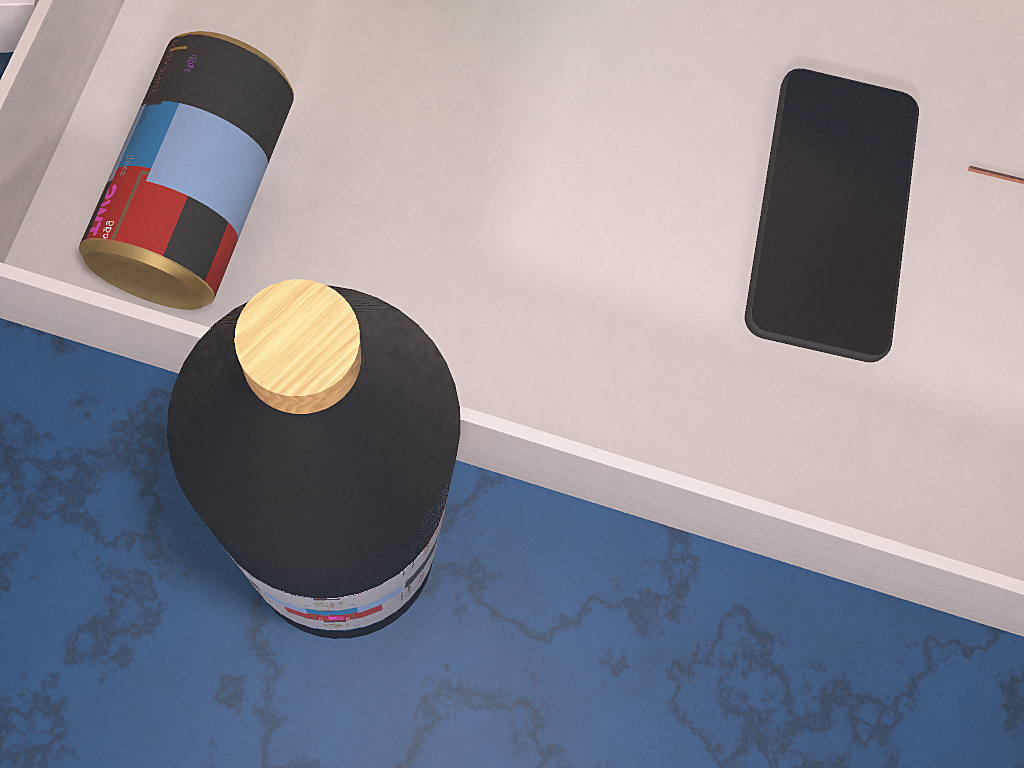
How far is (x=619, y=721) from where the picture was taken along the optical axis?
58.6cm

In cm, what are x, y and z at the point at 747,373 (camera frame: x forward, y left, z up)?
(63.9, -12.1, 0.5)

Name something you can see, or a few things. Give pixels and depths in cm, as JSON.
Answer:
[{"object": "can", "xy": [188, 171], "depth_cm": 57.2}, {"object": "bottle", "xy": [319, 451], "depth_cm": 32.8}]

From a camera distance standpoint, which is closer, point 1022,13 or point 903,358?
point 903,358

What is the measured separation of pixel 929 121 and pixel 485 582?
1.175 ft

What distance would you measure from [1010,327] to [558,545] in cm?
27.2

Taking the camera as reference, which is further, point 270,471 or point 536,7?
point 536,7

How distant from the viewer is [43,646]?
1.873ft

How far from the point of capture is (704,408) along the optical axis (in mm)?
632

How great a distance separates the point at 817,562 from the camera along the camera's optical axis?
597mm

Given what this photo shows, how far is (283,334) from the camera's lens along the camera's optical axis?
300 millimetres

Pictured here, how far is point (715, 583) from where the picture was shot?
1.998 feet

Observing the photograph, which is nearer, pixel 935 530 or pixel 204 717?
pixel 204 717

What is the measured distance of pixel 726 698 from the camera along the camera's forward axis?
1.947 feet

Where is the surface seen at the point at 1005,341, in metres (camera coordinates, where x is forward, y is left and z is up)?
(0.658, -0.262, 0.023)

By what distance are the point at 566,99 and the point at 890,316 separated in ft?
0.682

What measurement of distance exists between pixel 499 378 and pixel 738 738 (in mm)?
209

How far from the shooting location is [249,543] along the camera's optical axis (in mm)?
359
